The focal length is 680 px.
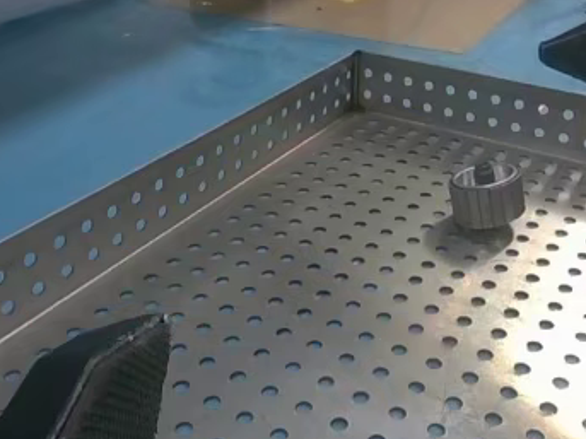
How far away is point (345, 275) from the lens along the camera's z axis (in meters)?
0.302

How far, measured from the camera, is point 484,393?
234mm

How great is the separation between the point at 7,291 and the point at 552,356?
0.215m

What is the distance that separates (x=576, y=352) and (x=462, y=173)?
0.118 meters

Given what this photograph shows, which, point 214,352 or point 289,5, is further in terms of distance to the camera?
point 289,5

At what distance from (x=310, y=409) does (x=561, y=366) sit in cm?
9.7

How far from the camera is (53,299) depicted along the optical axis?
0.286m

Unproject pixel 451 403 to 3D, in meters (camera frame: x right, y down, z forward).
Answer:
(0.056, 0.066, 0.232)

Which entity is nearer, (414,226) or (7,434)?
(7,434)

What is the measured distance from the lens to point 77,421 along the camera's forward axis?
69 millimetres

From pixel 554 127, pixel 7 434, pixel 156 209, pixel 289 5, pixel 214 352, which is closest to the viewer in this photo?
pixel 7 434

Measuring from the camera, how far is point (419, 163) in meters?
0.397

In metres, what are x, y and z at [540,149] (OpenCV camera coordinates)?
(0.148, -0.042, 0.400)

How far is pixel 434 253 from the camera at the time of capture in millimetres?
315

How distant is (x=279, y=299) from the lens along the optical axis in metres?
0.288

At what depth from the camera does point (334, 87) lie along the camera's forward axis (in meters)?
0.446

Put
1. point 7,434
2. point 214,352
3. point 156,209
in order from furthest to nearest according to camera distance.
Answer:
point 156,209, point 214,352, point 7,434

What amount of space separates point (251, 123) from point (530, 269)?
0.564 ft

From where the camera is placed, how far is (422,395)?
235 millimetres

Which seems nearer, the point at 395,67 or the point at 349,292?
the point at 349,292

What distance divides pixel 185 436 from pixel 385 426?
6.8cm

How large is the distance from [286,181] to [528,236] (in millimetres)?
135

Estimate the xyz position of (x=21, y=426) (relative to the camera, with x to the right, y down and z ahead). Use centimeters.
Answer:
(-2.8, 2.1, 6.7)
